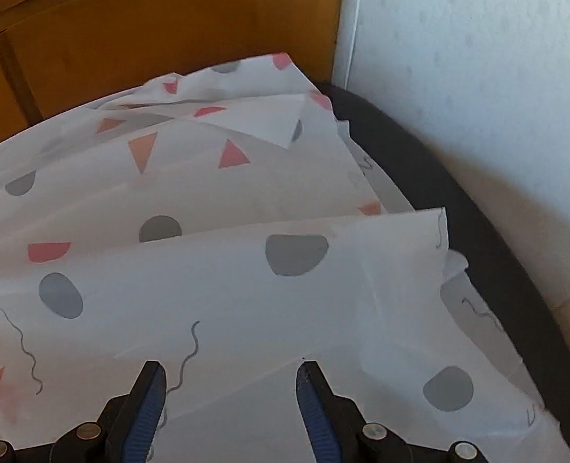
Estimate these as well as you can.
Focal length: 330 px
The surface at (x=32, y=434) sits 5 inches from the camera.
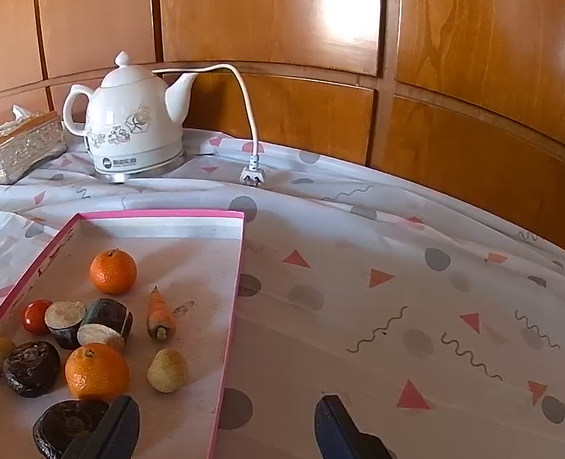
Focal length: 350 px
The small carrot at (x=160, y=316) sits 9 inches from the camera.
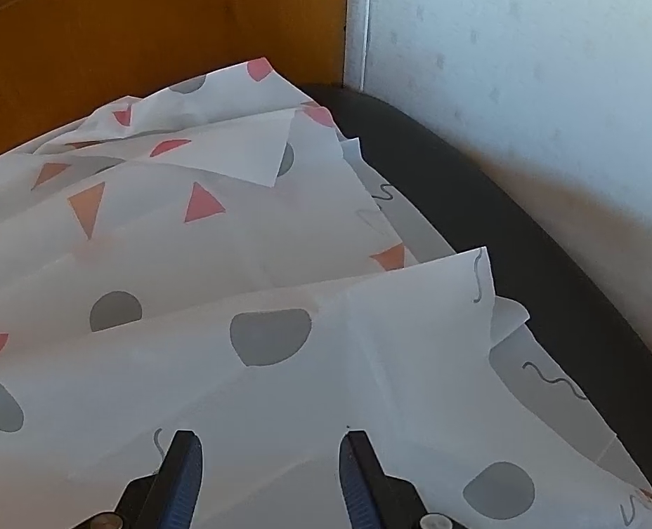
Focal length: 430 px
The surface at (x=17, y=347) sits 8 inches from the camera.
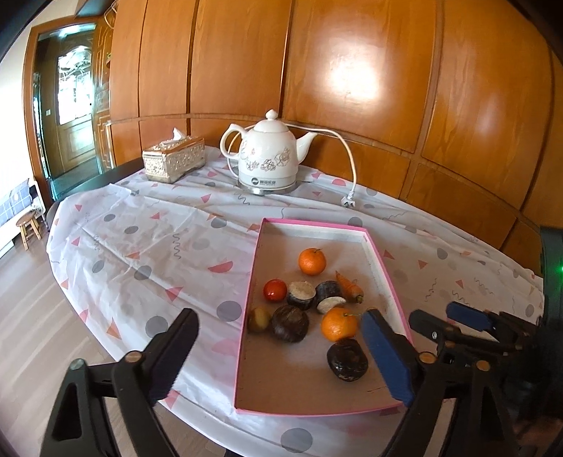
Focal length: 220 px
The tissue box at (x=173, y=158) sits 21 inches from the camera.
